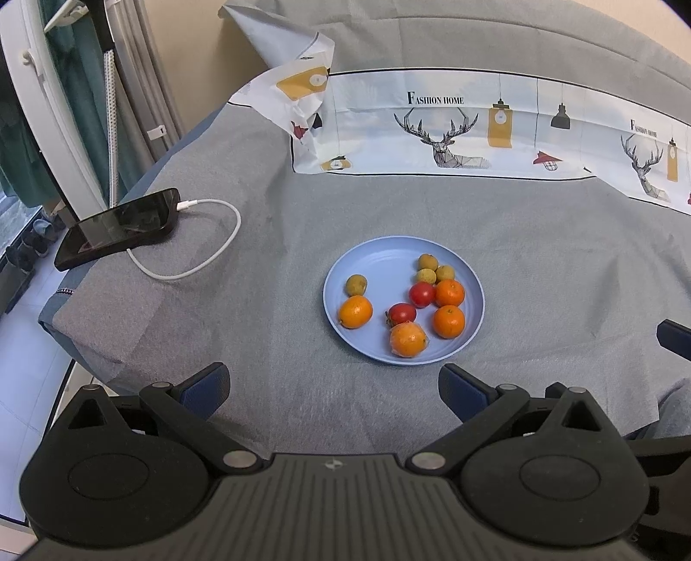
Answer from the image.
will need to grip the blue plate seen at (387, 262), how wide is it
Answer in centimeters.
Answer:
roughly 19.2 centimeters
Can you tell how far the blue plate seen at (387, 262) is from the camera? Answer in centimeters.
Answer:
It's roughly 42.5 centimeters from the lens.
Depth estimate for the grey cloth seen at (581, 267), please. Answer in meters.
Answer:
That's 0.391 meters.
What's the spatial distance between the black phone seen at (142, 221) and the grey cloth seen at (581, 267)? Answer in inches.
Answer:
About 23.0 inches apart.
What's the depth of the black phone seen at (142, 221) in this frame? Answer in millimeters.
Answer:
Estimated at 273 millimeters.
